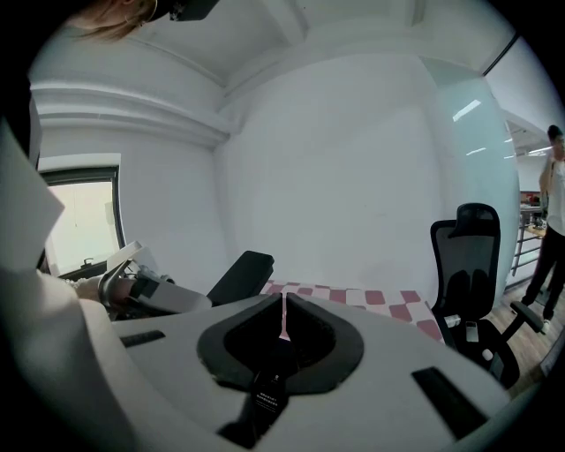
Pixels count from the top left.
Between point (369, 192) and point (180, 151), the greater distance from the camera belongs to point (180, 151).
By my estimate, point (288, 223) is 46.7 in from the camera.
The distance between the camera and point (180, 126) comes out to 34.4 in.
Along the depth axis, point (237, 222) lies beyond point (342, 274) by 16.2 in.
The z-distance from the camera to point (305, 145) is 38.7 in.
